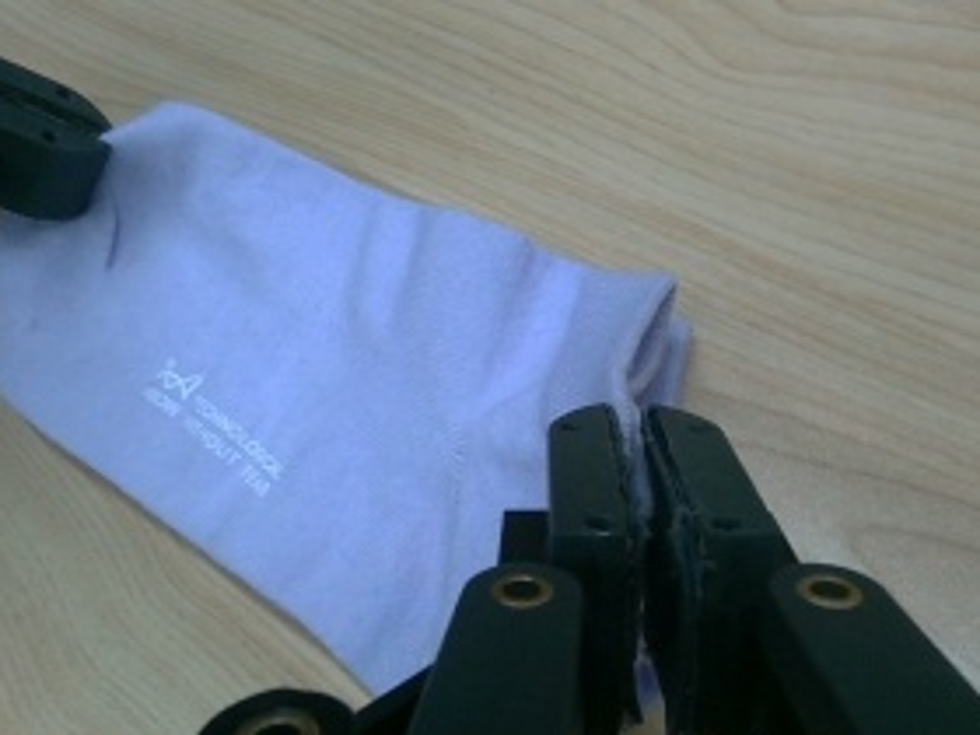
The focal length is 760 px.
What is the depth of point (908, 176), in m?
0.166
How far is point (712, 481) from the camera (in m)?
0.085
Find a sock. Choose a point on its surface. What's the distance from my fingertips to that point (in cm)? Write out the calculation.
Where the fingertips would meet: at (622, 463), depth: about 11.2 cm
Sock: at (302, 351), depth: about 15.4 cm
Ahead = object depth - fingertip depth = 15.4 - 11.2 = 4.2 cm
Right of the fingertips: about -6.1 cm
Down from the fingertips: about -2.0 cm
Distance = sqrt(ahead^2 + right^2 + down^2) = sqrt(4.2^2 + (-6.1)^2 + (-2.0)^2) = 7.7 cm
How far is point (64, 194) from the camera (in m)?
0.169
